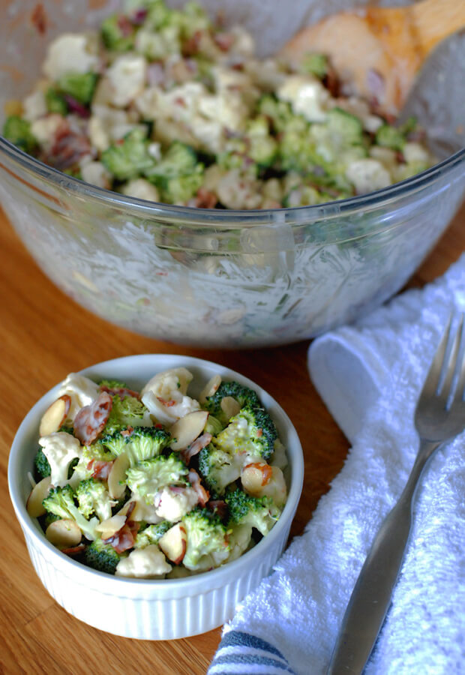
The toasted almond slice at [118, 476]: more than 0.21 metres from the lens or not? Yes
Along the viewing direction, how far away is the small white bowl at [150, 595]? From the viewpoint of this photo, the small white bowl at [150, 595] is 0.312 metres away.
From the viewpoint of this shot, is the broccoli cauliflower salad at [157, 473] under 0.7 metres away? Yes
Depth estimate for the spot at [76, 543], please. The spot at [76, 543] has a depth from the camera of 0.326 metres.
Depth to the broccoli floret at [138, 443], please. The broccoli floret at [138, 443] is at a depth of 0.330 metres.
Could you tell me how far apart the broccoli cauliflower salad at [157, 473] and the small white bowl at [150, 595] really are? Straight-line distance, the broccoli cauliflower salad at [157, 473] to the small white bowl at [150, 595]: 0.038 metres.
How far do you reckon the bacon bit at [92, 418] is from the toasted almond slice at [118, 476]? The bacon bit at [92, 418] and the toasted almond slice at [118, 476] are 0.024 metres apart.
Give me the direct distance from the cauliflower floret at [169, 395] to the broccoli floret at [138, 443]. The cauliflower floret at [169, 395] and the broccoli floret at [138, 443] are 0.030 metres apart.
